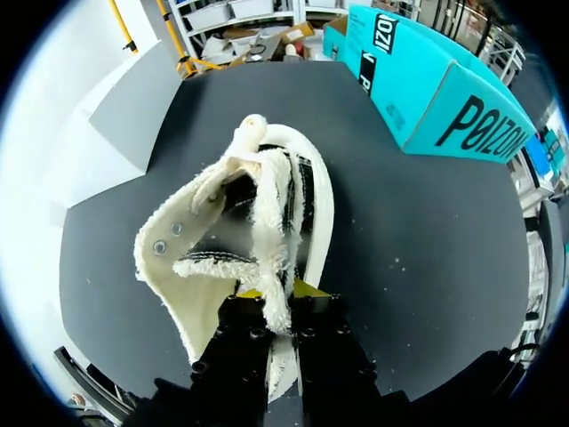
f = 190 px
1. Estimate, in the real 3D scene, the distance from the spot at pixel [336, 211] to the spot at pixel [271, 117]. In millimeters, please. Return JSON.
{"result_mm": 165}
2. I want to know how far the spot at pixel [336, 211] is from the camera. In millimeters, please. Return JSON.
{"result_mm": 194}
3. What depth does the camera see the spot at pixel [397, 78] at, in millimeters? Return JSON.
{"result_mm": 166}
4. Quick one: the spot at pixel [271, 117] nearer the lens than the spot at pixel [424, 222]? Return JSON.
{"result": false}
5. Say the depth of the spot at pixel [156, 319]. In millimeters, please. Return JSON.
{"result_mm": 160}
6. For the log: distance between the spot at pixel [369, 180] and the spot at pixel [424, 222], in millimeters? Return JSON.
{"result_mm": 87}
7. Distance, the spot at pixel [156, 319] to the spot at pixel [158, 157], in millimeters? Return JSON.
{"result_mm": 241}
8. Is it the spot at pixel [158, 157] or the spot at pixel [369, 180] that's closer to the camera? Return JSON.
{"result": "spot at pixel [369, 180]"}
